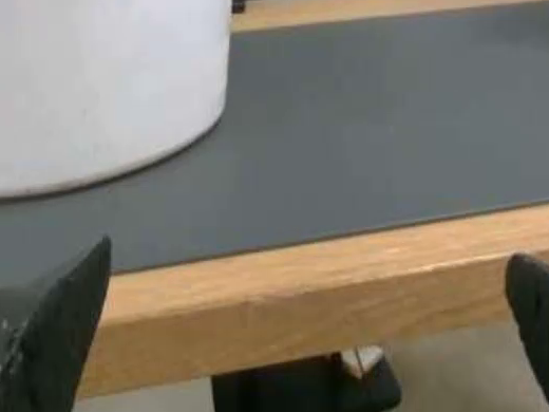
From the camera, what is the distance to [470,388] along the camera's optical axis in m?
1.26

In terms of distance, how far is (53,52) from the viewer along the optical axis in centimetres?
20.9

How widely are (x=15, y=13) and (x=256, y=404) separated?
1074mm

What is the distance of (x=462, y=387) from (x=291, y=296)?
1.22 metres

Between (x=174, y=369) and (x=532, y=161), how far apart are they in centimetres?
17.5

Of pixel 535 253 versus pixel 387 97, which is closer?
pixel 535 253

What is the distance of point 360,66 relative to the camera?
0.39 meters

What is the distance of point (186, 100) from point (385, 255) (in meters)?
0.12

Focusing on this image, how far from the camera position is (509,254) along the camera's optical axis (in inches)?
7.16

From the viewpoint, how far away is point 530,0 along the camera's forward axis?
1.943 feet

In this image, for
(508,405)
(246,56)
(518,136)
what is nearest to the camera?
(518,136)

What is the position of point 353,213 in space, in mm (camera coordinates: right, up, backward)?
(32, -3, -207)

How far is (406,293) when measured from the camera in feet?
0.59

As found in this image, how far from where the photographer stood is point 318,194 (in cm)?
22.3

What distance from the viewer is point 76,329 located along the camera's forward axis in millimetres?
107

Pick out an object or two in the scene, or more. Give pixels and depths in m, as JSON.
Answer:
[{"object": "bowl", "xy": [25, 38], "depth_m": 0.204}]

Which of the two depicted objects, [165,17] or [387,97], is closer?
[165,17]

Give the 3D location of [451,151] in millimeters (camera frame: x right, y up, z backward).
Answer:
(86, 20, -252)
